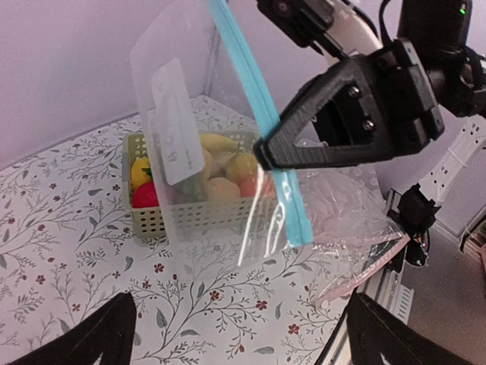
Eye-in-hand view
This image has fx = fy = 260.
Determine the displacement, expressed in the gripper frame, that brings the fingertips to the basket near x=226, y=217. Roughly is fine.
-> 9 mm to the left / 2 mm up / 65 mm forward
